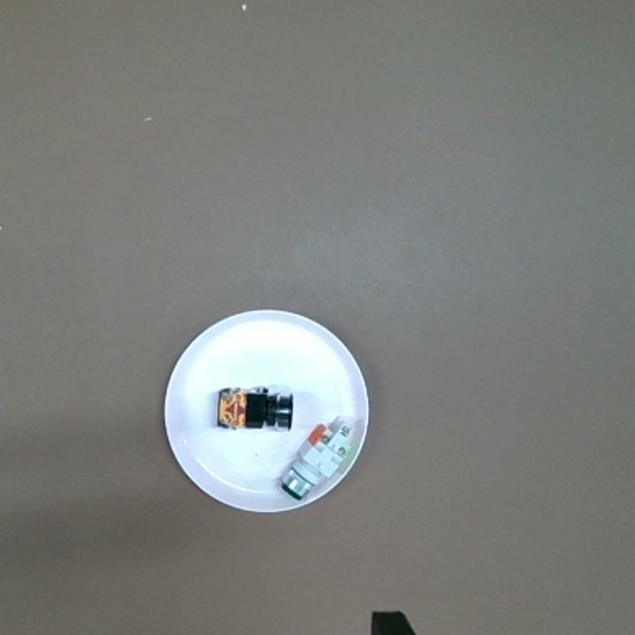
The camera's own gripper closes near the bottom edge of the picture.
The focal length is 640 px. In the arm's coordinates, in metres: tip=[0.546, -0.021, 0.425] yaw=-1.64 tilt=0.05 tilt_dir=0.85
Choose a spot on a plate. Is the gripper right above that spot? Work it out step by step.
Plate: at (279, 351)
Where the gripper would land: (228, 424)
Gap right in the picture ≈ 0.047 m
Gap up in the picture ≈ 0.063 m
Picture right, in the arm's axes = (cos(yaw), sin(yaw)) = (cos(-1.64), sin(-1.64)) = (-0.069, -0.998)
Picture up, in the arm's axes = (-sin(yaw), cos(yaw)) = (0.998, -0.069)
Move = gap right · picture right + gap up · picture up = 0.047 · (-0.069, -0.998) + 0.063 · (0.998, -0.069) = (0.060, -0.051) m
Target = tip + move = (0.546, -0.021) + (0.060, -0.051) = (0.606, -0.072) m
Length of the move = √(0.060² + (-0.051)²) = 0.079 m
Lined up (within 0.02 m)? 0.079 ≥ 0.02, so no
